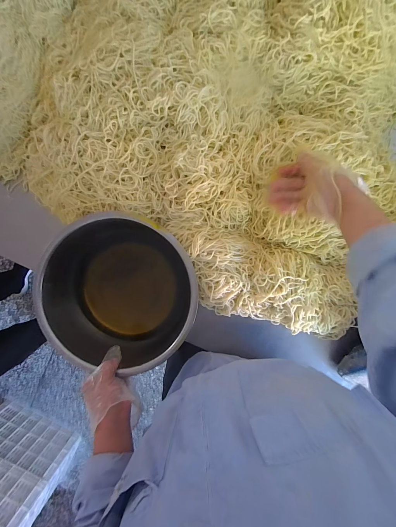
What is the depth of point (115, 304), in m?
0.418
